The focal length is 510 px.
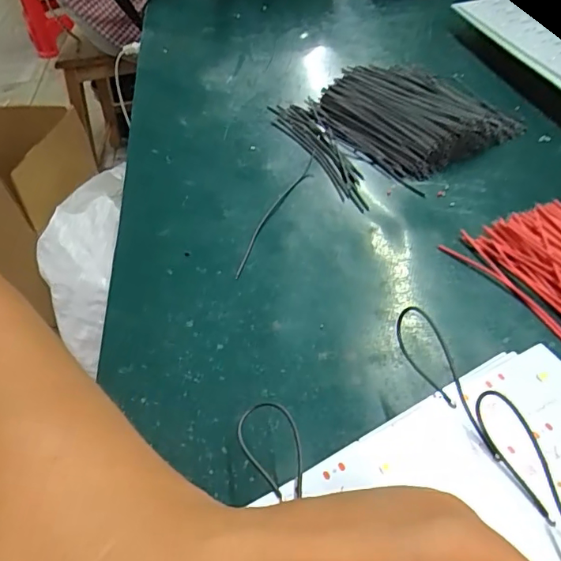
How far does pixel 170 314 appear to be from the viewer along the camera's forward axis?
26.4cm

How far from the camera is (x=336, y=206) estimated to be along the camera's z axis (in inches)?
12.22

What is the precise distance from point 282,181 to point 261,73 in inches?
6.52

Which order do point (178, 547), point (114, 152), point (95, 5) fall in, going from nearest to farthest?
point (178, 547)
point (95, 5)
point (114, 152)

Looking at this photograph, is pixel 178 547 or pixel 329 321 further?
pixel 329 321

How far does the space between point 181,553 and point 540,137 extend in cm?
33.9

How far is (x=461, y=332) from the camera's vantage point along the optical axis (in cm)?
23.8

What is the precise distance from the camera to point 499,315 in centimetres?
24.1

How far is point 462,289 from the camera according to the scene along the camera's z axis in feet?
0.84

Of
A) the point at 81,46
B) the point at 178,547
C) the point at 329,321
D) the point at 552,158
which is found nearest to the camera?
the point at 178,547

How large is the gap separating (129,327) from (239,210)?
10.4 cm

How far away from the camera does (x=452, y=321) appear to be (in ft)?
0.79

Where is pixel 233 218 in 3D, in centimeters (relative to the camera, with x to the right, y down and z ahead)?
(-2.9, -3.8, 31.5)

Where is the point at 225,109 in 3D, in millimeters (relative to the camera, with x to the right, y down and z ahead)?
(-44, -138, 412)

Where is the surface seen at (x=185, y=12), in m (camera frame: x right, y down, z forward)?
(-0.111, -0.312, 0.593)

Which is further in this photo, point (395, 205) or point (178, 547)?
point (395, 205)

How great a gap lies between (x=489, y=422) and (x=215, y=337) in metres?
0.13

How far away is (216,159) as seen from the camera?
1.181ft

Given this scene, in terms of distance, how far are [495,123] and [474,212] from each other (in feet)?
0.28

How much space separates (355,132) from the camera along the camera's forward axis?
35.6 centimetres

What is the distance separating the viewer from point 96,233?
3.274ft

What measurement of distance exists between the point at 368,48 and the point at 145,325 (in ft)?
1.14

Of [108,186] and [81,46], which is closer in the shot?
[108,186]
